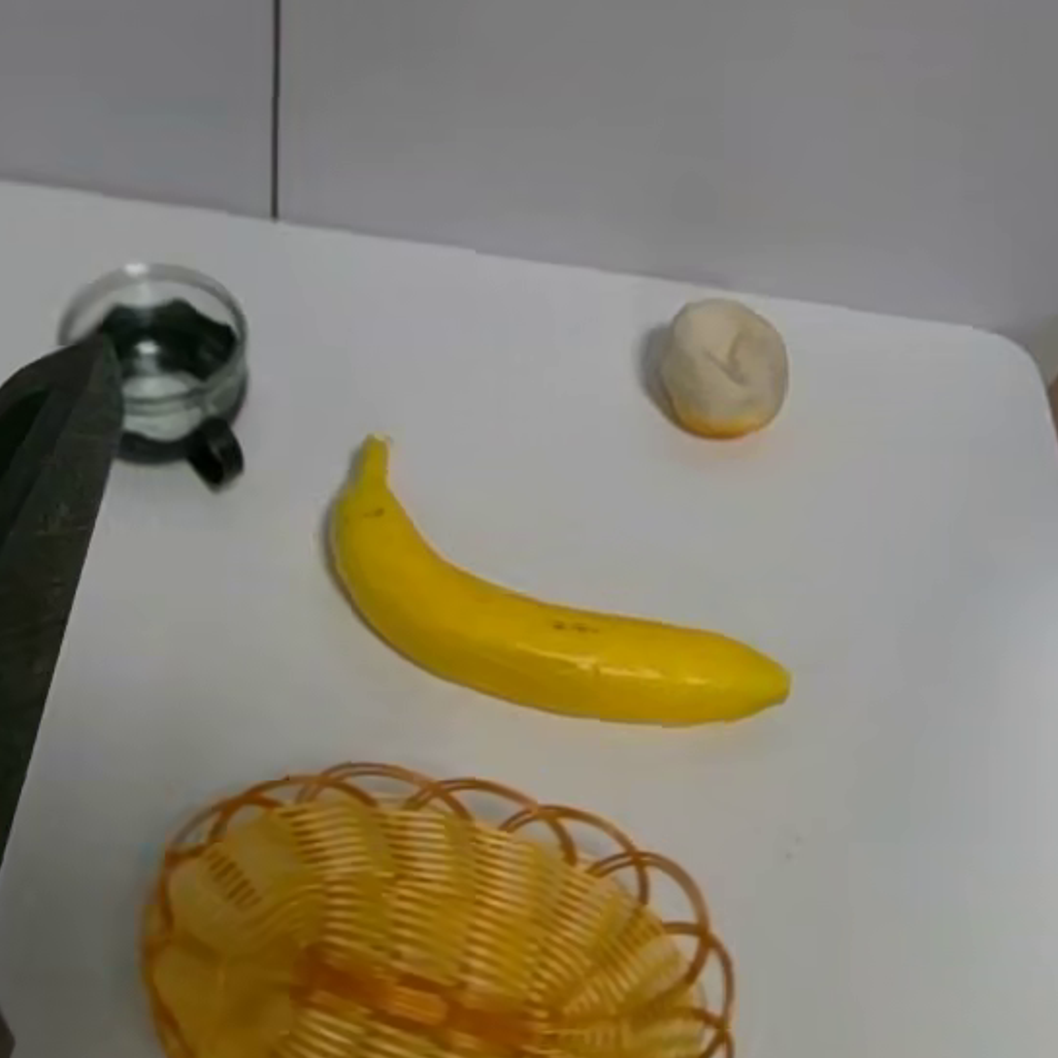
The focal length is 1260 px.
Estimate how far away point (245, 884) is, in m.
0.396
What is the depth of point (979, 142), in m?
0.551
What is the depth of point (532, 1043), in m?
0.388
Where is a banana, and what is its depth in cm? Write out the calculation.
Pixel: (536, 626)
Opposite edges: (329, 510), (702, 723)
Size in the image = √((702 − 329)² + (723 − 510)²) = 430 px
True size ≈ 16.5 cm
Depth = focal length × true size / size in the image = 1260 × 16.5 / 430 = 48.3 cm
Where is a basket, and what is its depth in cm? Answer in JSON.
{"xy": [437, 967], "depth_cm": 39.4}
